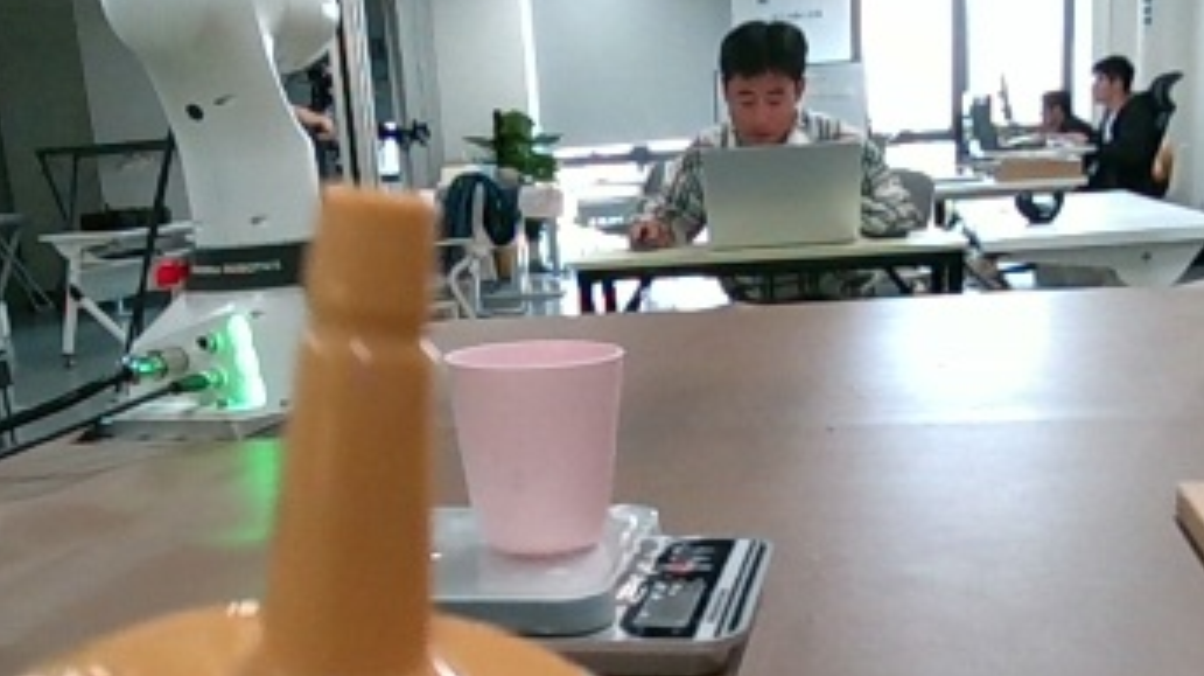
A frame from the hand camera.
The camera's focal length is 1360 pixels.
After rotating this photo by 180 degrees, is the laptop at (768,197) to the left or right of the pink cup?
left
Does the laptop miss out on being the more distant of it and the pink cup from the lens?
no
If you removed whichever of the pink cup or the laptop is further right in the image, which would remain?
the pink cup
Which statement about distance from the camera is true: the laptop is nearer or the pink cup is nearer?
the pink cup is nearer
